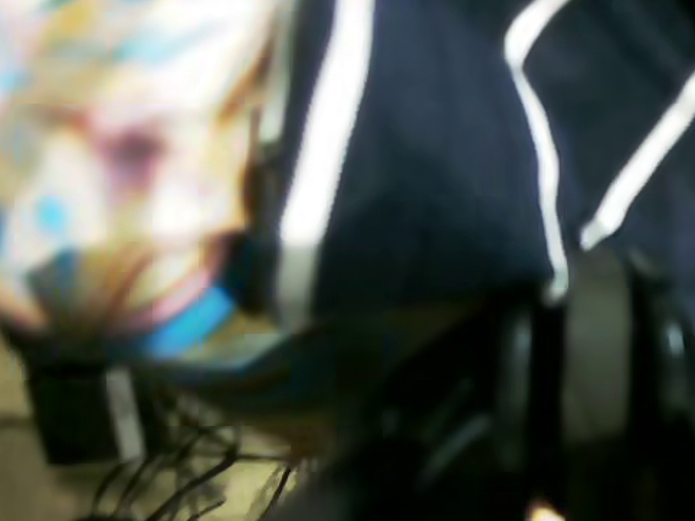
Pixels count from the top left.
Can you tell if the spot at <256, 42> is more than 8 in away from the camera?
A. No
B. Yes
A. No

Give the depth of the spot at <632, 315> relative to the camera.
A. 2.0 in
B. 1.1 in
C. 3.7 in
C. 3.7 in

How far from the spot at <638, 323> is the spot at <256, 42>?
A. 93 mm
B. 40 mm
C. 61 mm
C. 61 mm

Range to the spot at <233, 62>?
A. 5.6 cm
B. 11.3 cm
B. 11.3 cm

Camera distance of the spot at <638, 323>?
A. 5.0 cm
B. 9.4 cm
B. 9.4 cm

